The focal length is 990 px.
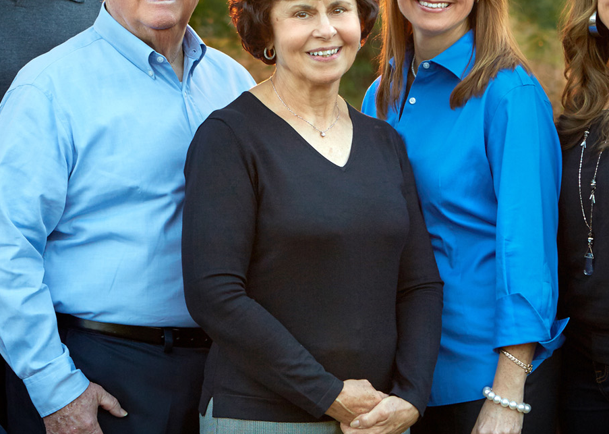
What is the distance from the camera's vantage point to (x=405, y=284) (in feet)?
8.37

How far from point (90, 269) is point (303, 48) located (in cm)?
80

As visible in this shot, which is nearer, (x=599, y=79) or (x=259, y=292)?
(x=259, y=292)

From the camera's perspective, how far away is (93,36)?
2.75 m

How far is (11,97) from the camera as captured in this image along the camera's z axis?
8.62 ft

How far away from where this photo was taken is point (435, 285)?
258cm

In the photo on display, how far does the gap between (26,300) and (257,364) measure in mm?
620

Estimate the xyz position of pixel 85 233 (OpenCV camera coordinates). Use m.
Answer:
(-0.58, 0.04, 2.60)

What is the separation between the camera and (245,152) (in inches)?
93.4

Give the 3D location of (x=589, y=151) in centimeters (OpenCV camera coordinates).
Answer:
(77, -18, 275)

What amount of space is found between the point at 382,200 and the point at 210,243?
447 mm

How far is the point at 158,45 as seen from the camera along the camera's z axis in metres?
2.75

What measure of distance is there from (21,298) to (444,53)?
130cm

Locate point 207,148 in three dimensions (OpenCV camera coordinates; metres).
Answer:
(-0.23, -0.16, 2.38)

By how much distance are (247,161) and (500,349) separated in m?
0.82

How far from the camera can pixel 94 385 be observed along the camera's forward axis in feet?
8.41

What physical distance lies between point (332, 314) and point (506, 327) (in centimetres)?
47

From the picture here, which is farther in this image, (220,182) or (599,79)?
(599,79)

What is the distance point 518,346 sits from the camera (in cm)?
259

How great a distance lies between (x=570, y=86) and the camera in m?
2.99
